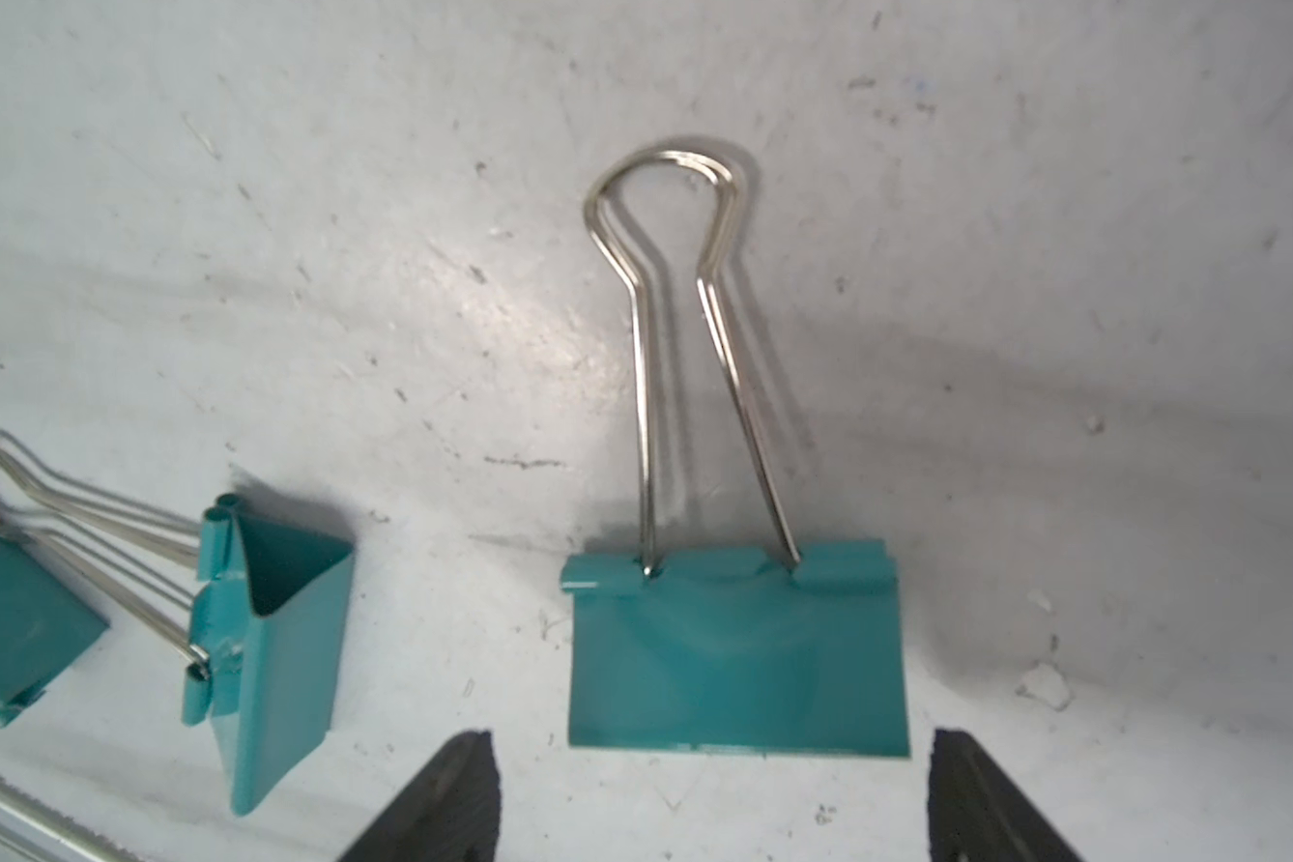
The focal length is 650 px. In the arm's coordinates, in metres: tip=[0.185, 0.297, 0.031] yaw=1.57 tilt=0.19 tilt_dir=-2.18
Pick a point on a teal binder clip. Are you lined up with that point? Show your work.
Teal binder clip: at (738, 648)
Going straight down, the gripper lands at: (718, 765)
Gap right in the image: about 0.002 m
Gap up in the image: about 0.015 m
Image right, in the arm's axes = (cos(yaw), sin(yaw)) = (cos(1.57), sin(1.57)) = (0.001, 1.000)
Image up, in the arm's axes = (-sin(yaw), cos(yaw)) = (-1.000, 0.001)
Move = gap right * image right + gap up * image up = 0.002 * (0.001, 1.000) + 0.015 * (-1.000, 0.001) = (-0.015, 0.002) m
Target = tip + move = (0.185, 0.297) + (-0.015, 0.002) = (0.170, 0.299) m
Distance to move = sqrt((-0.015)^2 + 0.002^2) = 0.015 m
Lined up (within 0.02 m)? 0.015 < 0.02, so yes
